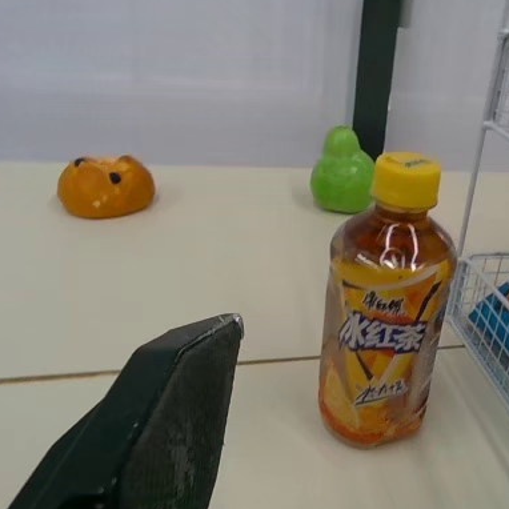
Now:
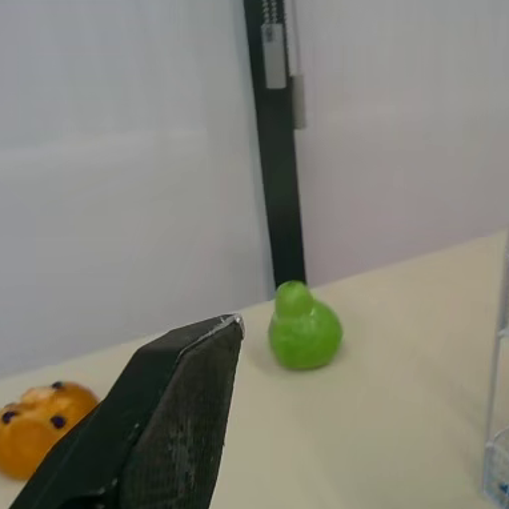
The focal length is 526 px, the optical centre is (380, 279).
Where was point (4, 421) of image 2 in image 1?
[75, 164]
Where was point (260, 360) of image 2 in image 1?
[300, 197]
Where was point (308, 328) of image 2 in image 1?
[346, 170]
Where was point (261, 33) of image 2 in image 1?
out of view
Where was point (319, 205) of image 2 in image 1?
[405, 110]
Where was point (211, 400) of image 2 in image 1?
on the gripper
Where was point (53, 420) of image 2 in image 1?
[112, 175]
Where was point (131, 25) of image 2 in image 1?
out of view
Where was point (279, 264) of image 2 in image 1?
hidden
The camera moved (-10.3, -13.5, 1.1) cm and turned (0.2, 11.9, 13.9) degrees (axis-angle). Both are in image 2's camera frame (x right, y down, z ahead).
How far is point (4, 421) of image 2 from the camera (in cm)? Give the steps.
Same point in image 1: (75, 164)
Lens distortion: too large to triangulate
Depth by eye: about 40.7 cm
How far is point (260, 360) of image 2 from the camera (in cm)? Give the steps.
Same point in image 1: (300, 197)
Lens distortion: small
With the camera's turn undone = (300, 197) rotated by (-0.2, -11.9, -13.9) degrees = (165, 231)
Shift in y = 231 - 360 = -129 px
Pixels from centre = 231 - 279 = -48 px
Depth = (focal length * move down - pixels from centre * move ahead) / shift = (526 * (-13.5) - (-48) * 1.1) / (-129) = (-7101 - (-52.8)) / (-129) = -7048.2 / (-129) = 54.6 cm
